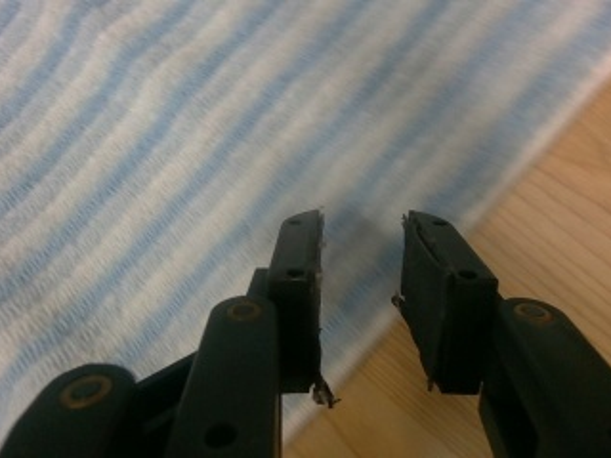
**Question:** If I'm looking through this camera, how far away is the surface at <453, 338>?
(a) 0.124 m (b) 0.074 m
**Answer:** b

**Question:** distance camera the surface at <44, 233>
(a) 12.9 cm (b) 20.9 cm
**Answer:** a

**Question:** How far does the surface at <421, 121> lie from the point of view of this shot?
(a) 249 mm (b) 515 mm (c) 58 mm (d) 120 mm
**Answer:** d

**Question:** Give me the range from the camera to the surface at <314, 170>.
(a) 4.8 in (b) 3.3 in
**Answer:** a

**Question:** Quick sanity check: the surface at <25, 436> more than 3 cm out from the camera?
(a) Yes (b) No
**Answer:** a

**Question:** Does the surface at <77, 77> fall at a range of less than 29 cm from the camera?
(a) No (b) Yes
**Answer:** b

